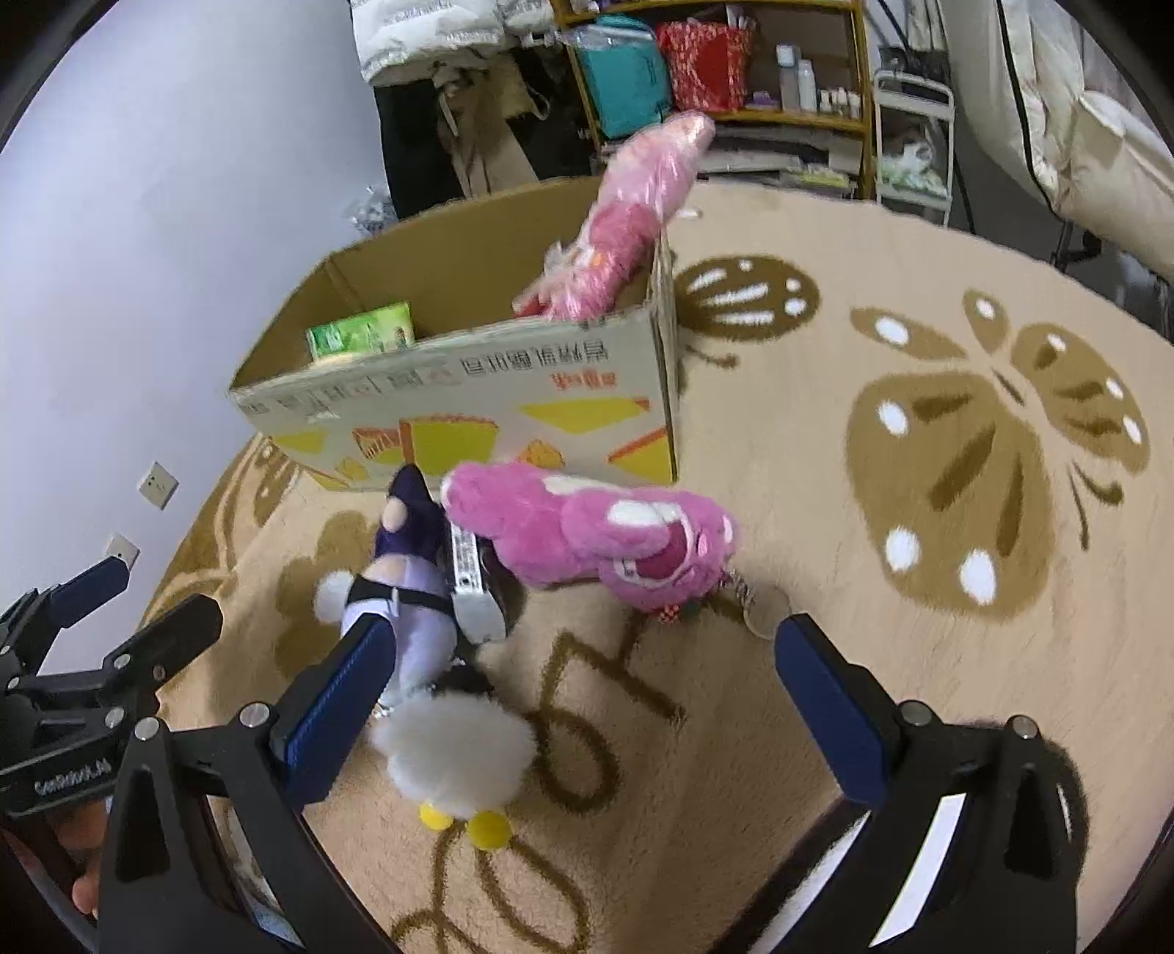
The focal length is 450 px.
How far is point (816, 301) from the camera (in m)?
0.280
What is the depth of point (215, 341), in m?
0.788
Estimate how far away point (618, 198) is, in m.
0.156
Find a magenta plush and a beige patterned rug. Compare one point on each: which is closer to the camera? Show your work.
Magenta plush: pixel (658, 548), depth ≈ 15.3 cm
Beige patterned rug: pixel (935, 439), depth ≈ 19.9 cm
Comparison: 15.3 < 19.9
Answer: magenta plush
